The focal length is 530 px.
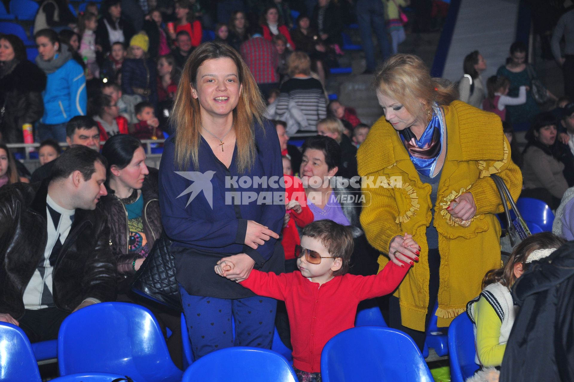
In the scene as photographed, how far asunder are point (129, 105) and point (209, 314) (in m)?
5.22

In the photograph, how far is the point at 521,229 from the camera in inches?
88.4

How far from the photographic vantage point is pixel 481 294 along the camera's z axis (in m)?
2.06

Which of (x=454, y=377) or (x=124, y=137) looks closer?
(x=454, y=377)

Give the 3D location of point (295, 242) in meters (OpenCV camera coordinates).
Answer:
(0.05, 0.33, 3.39)

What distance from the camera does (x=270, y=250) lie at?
213cm

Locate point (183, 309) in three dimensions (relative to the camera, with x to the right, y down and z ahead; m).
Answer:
(-0.43, 0.49, 2.19)

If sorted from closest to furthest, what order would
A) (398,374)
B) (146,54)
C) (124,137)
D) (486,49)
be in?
(398,374) < (124,137) < (146,54) < (486,49)

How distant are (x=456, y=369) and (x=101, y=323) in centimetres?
150

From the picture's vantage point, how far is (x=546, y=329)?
53.3 inches

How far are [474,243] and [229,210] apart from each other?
105 centimetres

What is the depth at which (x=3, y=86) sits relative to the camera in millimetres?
5535

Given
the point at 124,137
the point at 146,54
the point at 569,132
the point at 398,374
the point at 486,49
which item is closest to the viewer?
the point at 398,374

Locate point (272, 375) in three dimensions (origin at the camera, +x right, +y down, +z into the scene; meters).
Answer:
(-0.05, 0.64, 1.83)

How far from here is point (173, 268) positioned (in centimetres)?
248

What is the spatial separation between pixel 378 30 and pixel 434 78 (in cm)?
674

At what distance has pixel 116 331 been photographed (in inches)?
92.6

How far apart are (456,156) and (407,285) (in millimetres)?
602

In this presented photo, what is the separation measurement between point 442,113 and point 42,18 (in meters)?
7.01

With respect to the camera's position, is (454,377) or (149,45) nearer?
(454,377)

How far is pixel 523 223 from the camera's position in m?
2.24

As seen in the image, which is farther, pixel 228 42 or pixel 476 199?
pixel 228 42

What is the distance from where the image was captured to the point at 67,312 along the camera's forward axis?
3037 millimetres
